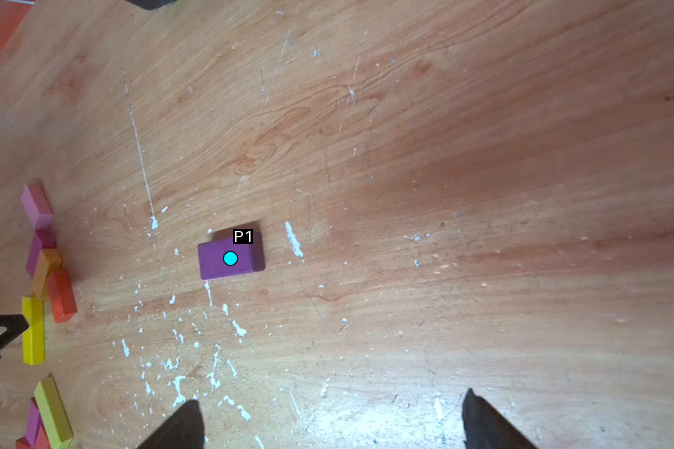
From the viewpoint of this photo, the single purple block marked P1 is 236 millimeters away.
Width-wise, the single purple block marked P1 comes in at 28 millimeters.
